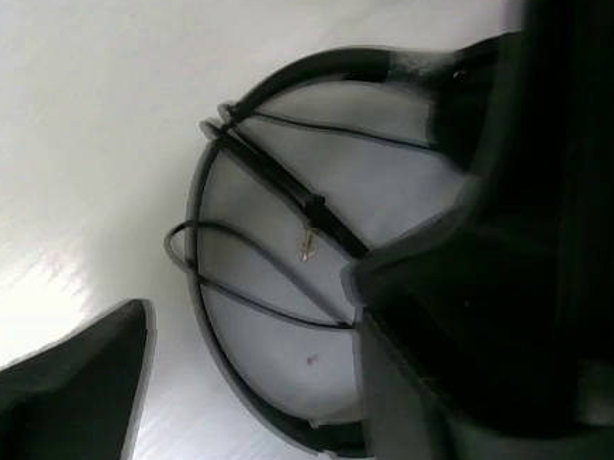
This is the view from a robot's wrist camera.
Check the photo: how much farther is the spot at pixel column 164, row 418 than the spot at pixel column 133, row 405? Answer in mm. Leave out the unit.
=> 90
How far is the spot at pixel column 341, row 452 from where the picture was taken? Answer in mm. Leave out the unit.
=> 216
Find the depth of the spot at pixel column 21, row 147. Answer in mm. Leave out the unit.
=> 205
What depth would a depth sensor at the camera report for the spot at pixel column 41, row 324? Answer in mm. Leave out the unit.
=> 205
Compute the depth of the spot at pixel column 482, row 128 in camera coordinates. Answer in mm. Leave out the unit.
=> 210
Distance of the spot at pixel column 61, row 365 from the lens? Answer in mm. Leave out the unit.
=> 93
